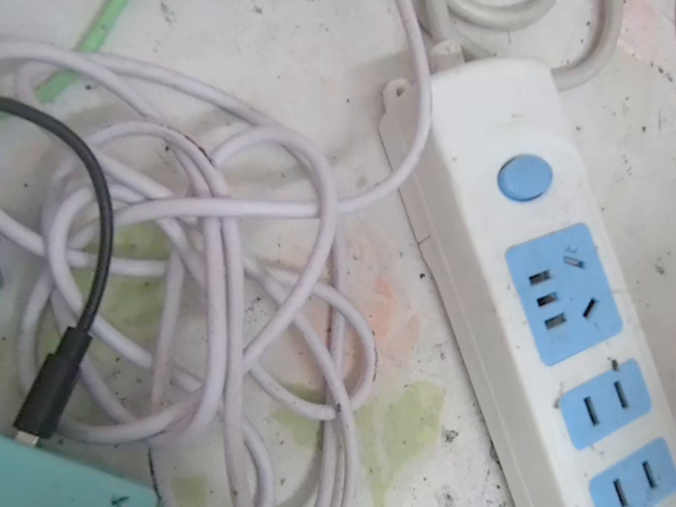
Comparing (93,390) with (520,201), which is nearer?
(93,390)

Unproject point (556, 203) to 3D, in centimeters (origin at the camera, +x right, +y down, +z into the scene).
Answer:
(6.6, -1.3, 18.7)

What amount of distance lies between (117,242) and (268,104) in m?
0.060

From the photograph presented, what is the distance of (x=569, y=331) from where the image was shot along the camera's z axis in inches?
6.93

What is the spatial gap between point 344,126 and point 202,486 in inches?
4.32

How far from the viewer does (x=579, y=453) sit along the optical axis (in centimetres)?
16.6

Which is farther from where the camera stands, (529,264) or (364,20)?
(364,20)

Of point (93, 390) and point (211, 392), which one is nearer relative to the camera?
point (211, 392)

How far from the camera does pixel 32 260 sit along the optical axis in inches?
6.39

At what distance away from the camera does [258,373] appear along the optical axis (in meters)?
0.161

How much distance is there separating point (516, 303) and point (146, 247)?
10.2 cm

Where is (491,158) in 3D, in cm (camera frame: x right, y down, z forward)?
(4.5, -2.5, 18.2)

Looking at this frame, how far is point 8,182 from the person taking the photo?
0.166 meters

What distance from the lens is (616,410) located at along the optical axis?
0.572 feet

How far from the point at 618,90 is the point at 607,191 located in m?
0.043

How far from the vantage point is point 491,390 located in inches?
7.08

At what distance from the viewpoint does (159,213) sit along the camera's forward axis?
149mm

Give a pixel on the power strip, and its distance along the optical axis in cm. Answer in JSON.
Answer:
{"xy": [567, 386], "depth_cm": 17.1}
